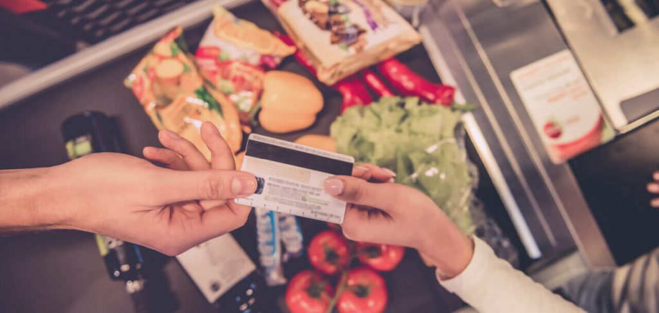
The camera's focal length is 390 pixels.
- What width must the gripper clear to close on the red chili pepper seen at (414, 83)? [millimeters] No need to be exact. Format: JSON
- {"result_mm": 31}
